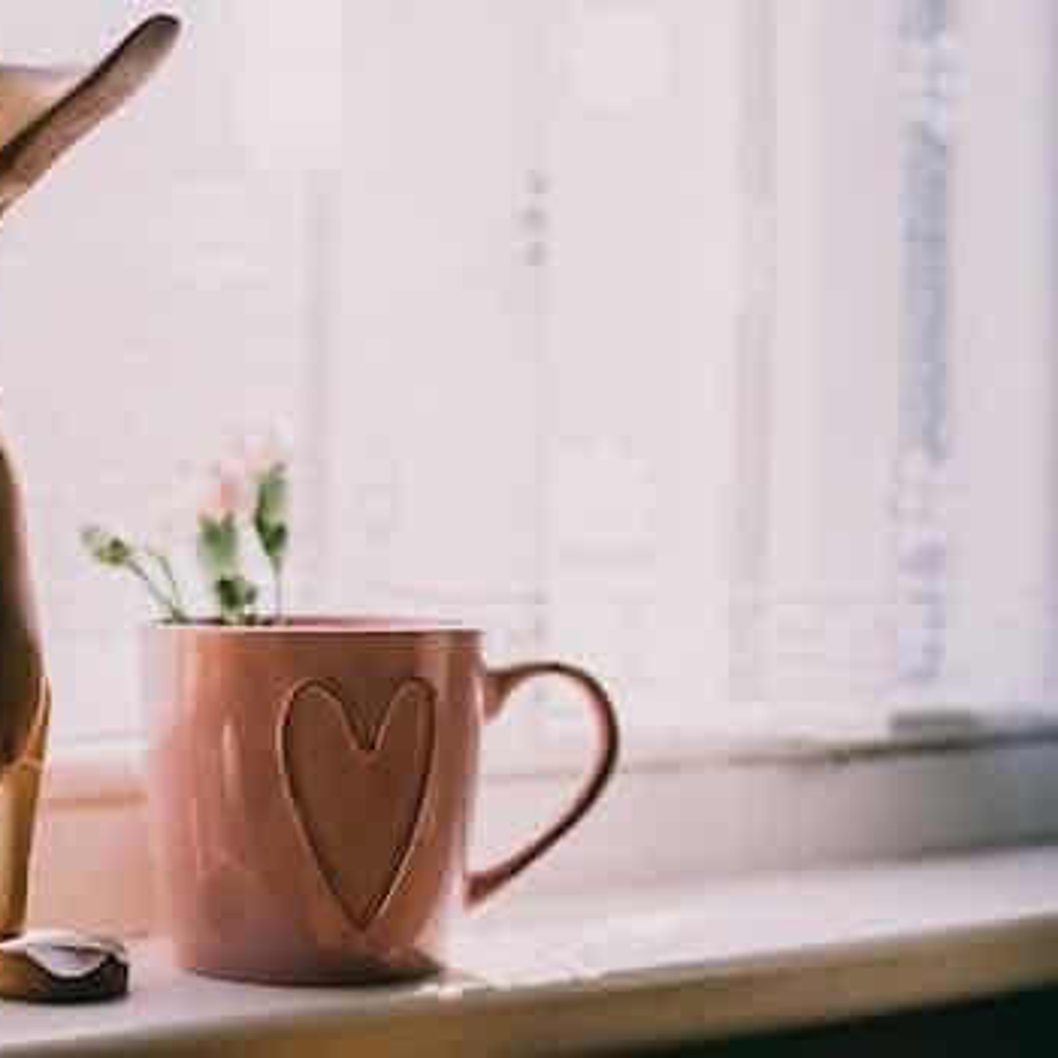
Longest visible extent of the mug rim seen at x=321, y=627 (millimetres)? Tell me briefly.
It's about 91 mm long.
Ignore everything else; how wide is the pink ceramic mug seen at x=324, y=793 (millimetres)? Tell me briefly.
I'd put it at 122 mm.
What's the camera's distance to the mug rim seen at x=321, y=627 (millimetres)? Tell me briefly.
845 mm from the camera.
